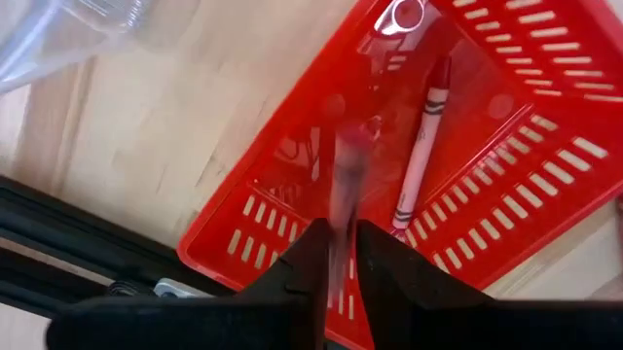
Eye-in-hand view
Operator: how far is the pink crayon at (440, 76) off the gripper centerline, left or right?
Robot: right 4.6 centimeters
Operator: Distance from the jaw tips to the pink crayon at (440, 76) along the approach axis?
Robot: 5.2 centimeters
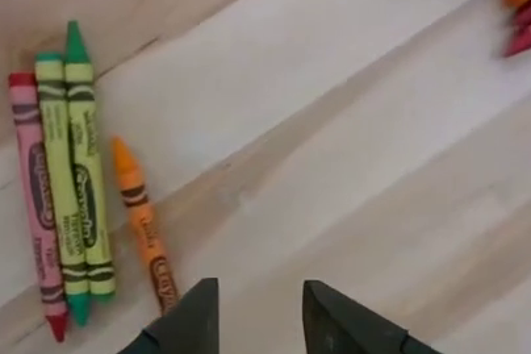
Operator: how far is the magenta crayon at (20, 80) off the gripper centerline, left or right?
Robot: left 7.3 centimeters
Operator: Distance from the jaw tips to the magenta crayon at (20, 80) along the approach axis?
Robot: 4.1 centimeters
